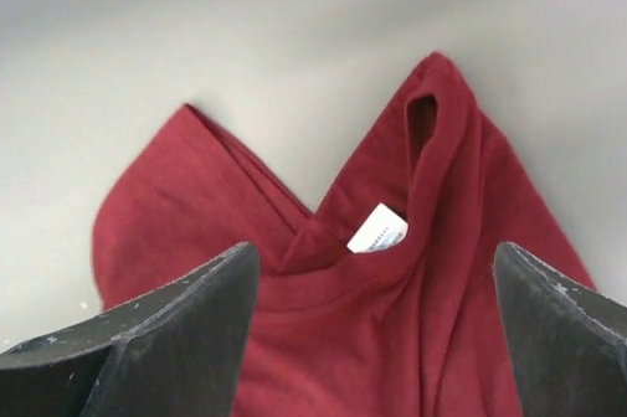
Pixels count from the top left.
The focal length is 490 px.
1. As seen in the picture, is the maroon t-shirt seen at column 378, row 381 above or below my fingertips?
below
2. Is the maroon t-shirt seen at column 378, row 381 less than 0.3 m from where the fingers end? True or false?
true
